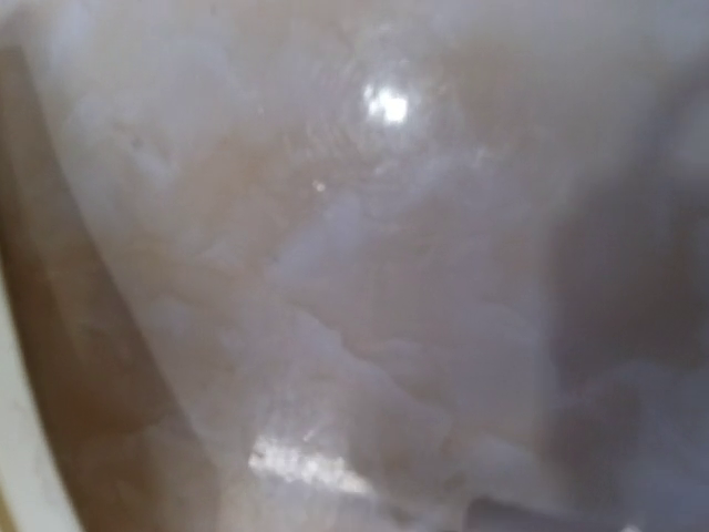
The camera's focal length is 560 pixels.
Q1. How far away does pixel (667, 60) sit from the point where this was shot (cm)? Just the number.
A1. 8.9

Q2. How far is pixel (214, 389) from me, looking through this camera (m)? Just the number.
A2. 0.121

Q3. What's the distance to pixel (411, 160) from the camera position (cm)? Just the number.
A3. 10.4

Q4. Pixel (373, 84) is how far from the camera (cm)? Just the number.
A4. 10.4

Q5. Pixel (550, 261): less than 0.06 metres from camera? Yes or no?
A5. no

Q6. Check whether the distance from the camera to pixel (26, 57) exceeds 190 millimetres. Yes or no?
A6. no

